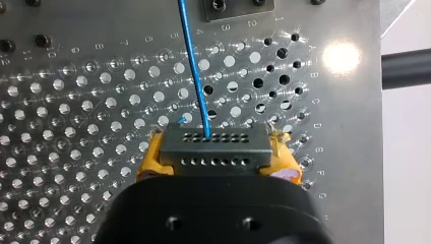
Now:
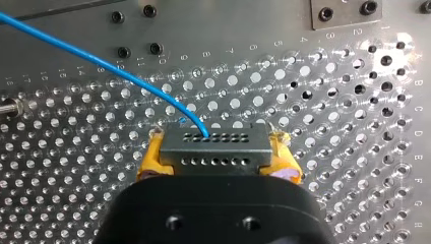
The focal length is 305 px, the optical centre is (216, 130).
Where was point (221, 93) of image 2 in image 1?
[119, 88]
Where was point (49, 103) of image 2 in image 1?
out of view
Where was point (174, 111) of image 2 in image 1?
[69, 109]
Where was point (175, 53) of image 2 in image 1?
[66, 45]
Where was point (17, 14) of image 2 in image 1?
out of view
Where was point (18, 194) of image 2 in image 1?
out of view
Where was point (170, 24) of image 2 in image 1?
[57, 14]
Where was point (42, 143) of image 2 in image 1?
out of view
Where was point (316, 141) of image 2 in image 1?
hidden
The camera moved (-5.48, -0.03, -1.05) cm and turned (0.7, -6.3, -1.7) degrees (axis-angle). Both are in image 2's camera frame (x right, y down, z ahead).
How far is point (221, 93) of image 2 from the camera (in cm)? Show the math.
Match in image 1: (119, 88)
Lens distortion: small
With the camera's turn undone = (119, 88) rotated by (-0.7, 6.3, 1.7) degrees = (156, 91)
Disparity in x = 156 - 221 = -65 px
Pixels from centre = 156 - 216 = -60 px
Depth = (focal length * move right - pixels from centre * move ahead) / disparity = (305 * (-5.48) - (-60) * (-1.05)) / (-65) = (-1671.4 - 63) / (-65) = -1734.4 / (-65) = 26.7 cm
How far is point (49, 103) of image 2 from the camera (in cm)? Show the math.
Match in image 1: out of view, so can't triangulate
Depth by eye ≈ 30.1 cm
